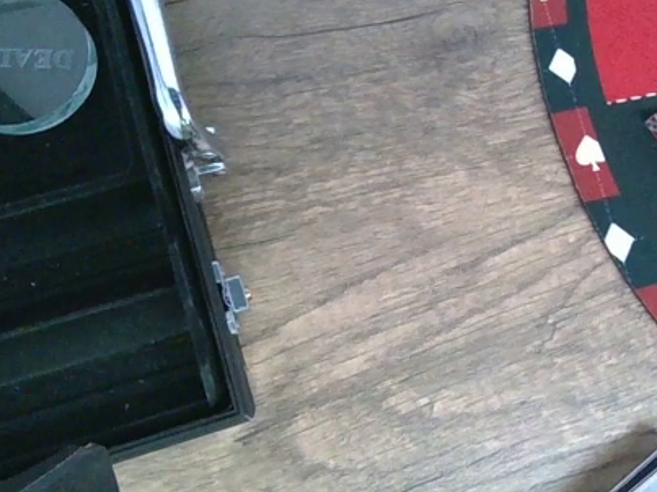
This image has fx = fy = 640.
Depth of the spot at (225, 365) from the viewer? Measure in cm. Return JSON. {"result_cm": 22.9}
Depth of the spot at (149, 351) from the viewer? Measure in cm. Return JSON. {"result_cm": 25.2}
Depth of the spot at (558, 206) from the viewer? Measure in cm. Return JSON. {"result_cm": 27.0}
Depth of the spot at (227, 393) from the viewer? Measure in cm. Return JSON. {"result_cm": 22.7}
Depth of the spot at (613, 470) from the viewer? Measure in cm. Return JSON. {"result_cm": 25.0}
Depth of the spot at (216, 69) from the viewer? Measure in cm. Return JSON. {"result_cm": 28.4}
